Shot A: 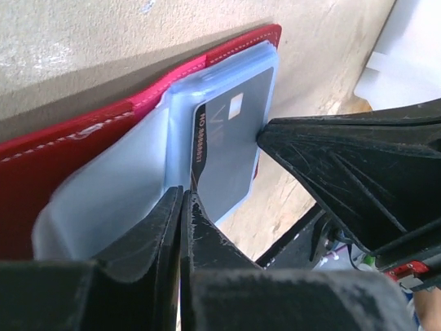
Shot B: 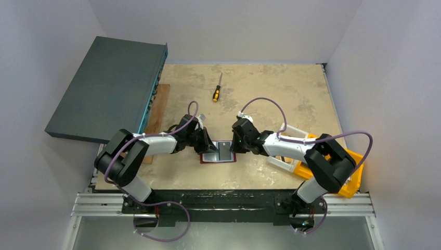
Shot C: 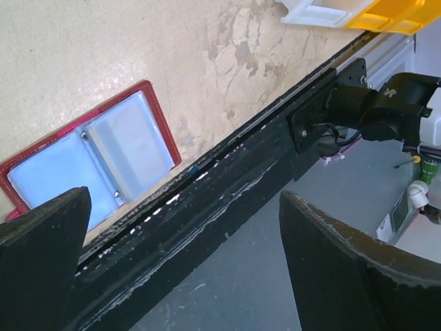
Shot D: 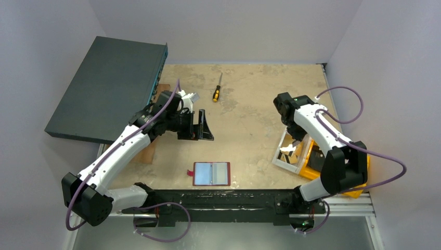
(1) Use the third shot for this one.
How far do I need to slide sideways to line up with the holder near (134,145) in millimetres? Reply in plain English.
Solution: Best guess: 57 mm to the left.
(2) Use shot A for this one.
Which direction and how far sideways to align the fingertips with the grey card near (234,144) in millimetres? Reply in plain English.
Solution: 24 mm to the right or so.
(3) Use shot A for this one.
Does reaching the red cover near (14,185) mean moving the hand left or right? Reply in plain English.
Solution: It's left for the red cover near (14,185).
